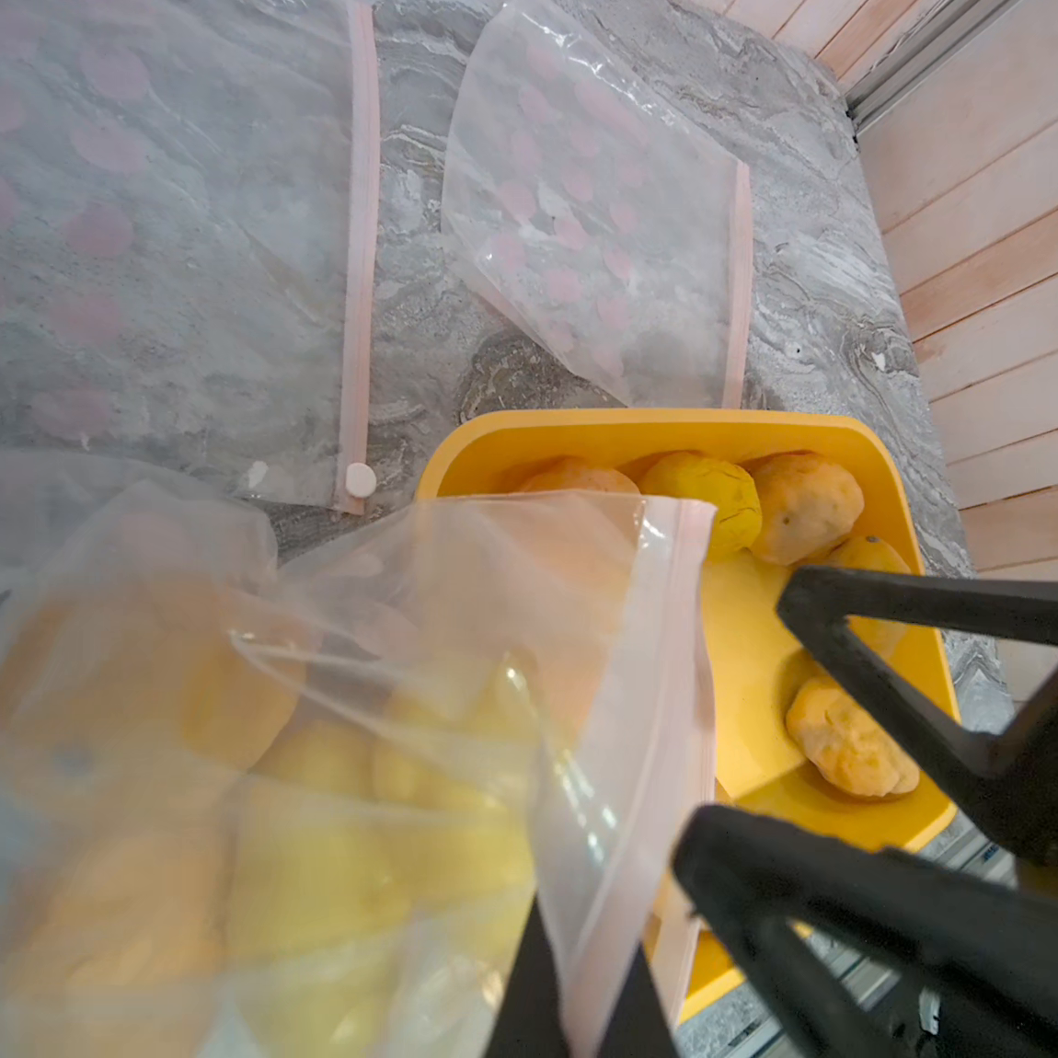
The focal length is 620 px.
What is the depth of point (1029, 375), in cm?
60.6
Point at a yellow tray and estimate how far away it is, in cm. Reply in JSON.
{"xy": [511, 442], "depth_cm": 29.0}
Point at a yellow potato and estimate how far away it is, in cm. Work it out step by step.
Position in the image: (683, 477)
Edges: (668, 455), (754, 541)
Span in pixels = sqrt((754 - 668)^2 + (541 - 455)^2) = 122 px
Real span ≈ 6.8 cm
Distance = focal length * real span / span in pixels = 620 * 6.8 / 122 = 34.6 cm
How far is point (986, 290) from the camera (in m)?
0.625
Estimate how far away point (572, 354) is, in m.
0.379
